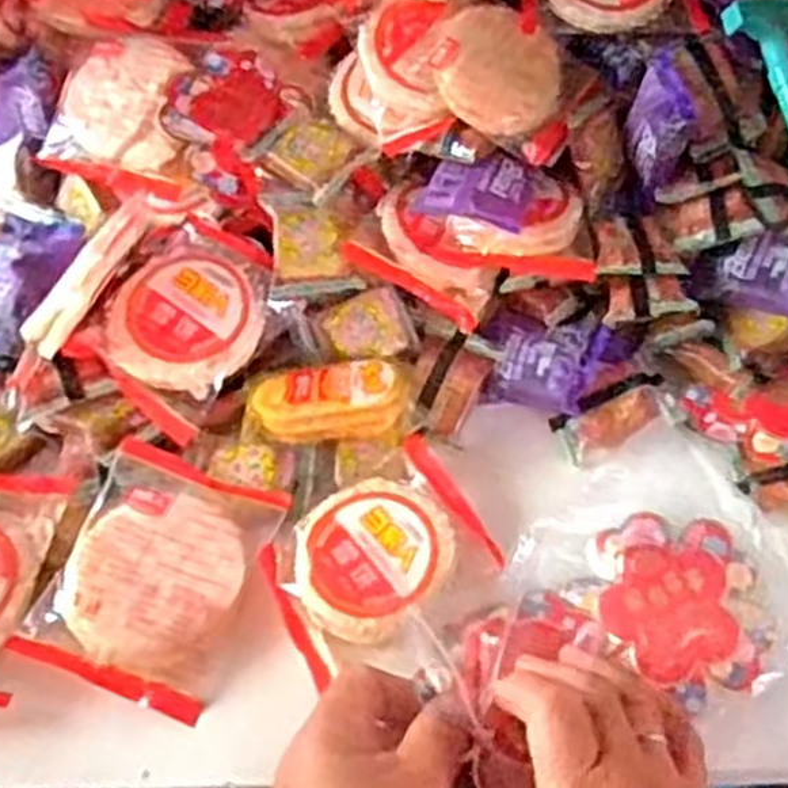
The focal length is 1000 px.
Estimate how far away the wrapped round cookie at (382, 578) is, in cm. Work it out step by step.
Edge pixels: (293, 643), (477, 510)
True size ≈ 11.1 cm
Size in pixels = √((477 - 293)² + (643 - 510)²) = 227 px
Distance from the camera = focal length · true size / size in pixels = 1000 · 11.1 / 227 = 48.9 cm
